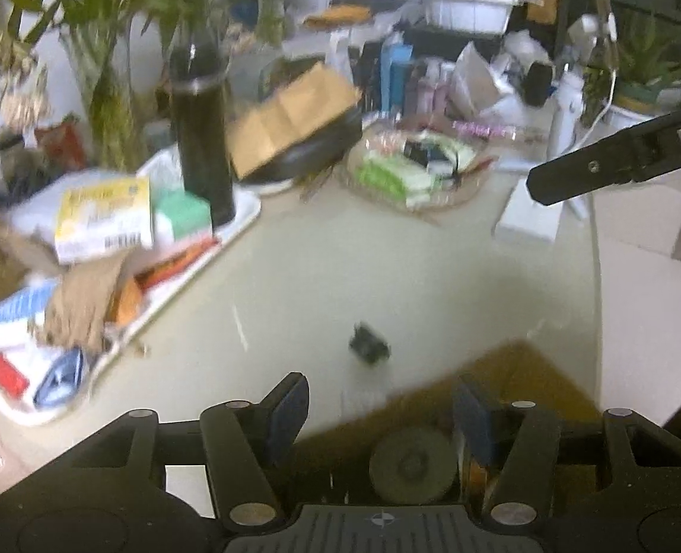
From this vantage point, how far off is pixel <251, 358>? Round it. 16 inches.
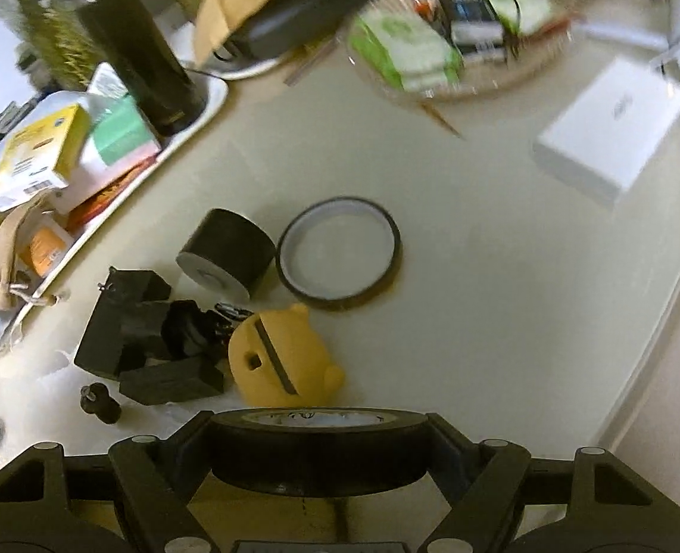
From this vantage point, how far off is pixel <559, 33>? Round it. 13 inches.
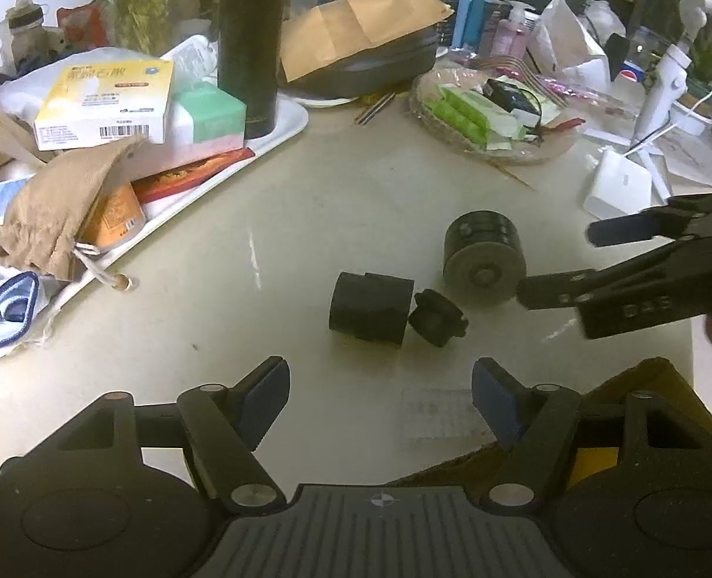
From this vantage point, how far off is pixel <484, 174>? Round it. 17 inches.
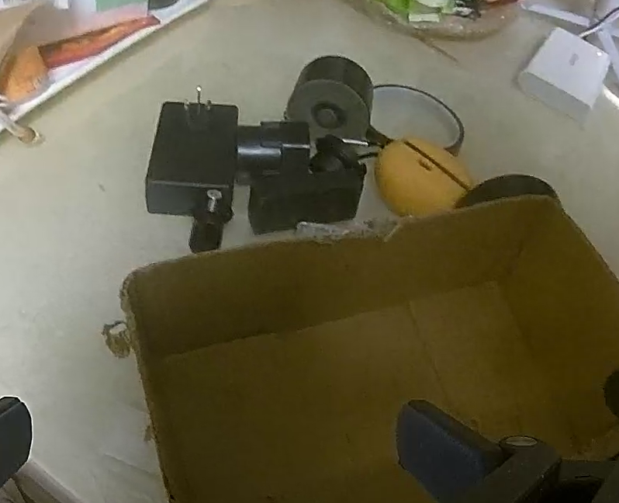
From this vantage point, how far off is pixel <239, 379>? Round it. 11 inches.
